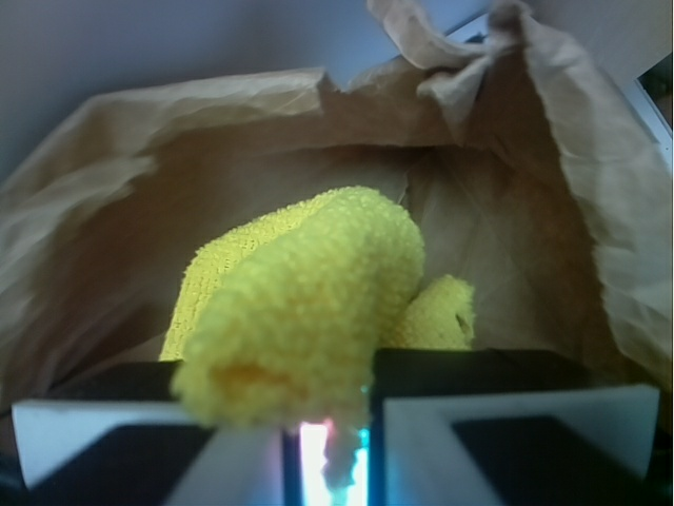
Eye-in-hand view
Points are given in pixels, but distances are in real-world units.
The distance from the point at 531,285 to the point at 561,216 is 4 cm.
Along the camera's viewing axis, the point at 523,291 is 17 cm out.
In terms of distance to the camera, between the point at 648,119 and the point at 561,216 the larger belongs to the point at 648,119.
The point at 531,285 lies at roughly 16 cm from the camera.
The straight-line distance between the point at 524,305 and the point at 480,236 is 4 cm.
